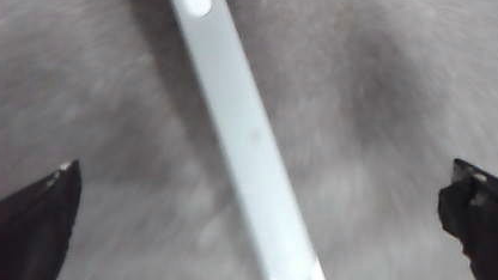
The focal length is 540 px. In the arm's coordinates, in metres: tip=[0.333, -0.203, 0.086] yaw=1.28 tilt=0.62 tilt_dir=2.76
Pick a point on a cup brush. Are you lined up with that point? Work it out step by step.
Cup brush: at (220, 80)
Going straight down, the gripper lands at: (254, 190)
Error right in the picture ≈ -0.013 m
Error up in the picture ≈ 0.039 m
Picture right, in the arm's axes = (cos(yaw), sin(yaw)) = (cos(1.28), sin(1.28)) = (0.287, 0.958)
Picture up, in the arm's axes = (-sin(yaw), cos(yaw)) = (-0.958, 0.287)
Move = error right × picture right + error up × picture up = -0.013 × (0.287, 0.958) + 0.039 × (-0.958, 0.287) = (-0.041, -0.001) m
Target = tip + move = (0.333, -0.203) + (-0.041, -0.001) = (0.292, -0.204) m
Distance to move = √((-0.041)² + (-0.001)²) = 0.041 m
Lined up (within 0.02 m)? 0.041 ≥ 0.02, so no
